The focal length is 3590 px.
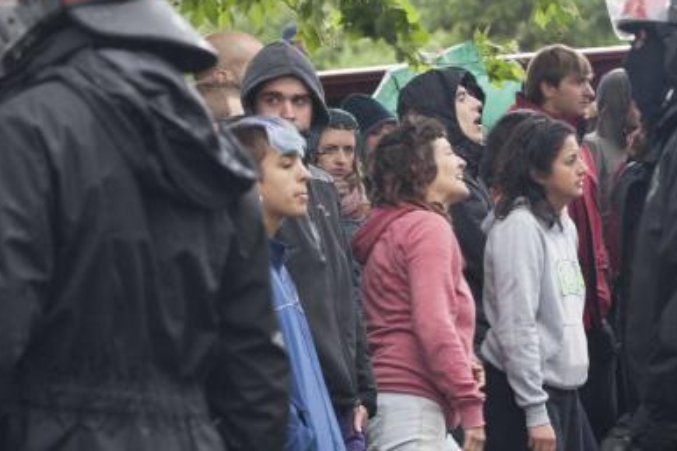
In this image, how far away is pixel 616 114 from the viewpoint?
51.1 feet

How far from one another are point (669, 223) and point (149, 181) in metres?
2.35

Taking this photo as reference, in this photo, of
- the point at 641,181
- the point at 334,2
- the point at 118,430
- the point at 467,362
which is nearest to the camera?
the point at 118,430

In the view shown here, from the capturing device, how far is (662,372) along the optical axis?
27.1 feet

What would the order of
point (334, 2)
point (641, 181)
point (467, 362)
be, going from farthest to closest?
point (334, 2)
point (467, 362)
point (641, 181)

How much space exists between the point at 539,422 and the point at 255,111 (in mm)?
1539

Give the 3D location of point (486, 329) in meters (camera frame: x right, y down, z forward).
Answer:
(0.51, 0.36, 12.43)

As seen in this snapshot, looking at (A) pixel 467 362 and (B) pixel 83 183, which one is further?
(A) pixel 467 362

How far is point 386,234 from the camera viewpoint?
450 inches

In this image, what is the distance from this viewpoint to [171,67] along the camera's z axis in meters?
6.43

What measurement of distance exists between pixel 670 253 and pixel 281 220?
4.34 ft

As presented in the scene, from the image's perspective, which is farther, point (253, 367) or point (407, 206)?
point (407, 206)

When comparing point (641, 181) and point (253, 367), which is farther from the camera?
point (641, 181)

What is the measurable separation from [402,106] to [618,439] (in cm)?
552

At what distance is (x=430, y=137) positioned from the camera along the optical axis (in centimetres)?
1145

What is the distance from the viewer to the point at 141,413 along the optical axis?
6113 mm

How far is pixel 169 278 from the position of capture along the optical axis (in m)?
6.27

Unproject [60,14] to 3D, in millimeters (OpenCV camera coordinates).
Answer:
(-491, -372, 6353)

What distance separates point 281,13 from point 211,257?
11.7 m

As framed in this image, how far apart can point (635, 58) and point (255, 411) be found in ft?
8.85

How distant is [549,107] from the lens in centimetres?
1427

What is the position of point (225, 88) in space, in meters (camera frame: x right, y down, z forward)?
(-0.37, -0.45, 11.85)

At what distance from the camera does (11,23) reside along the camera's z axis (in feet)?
21.1
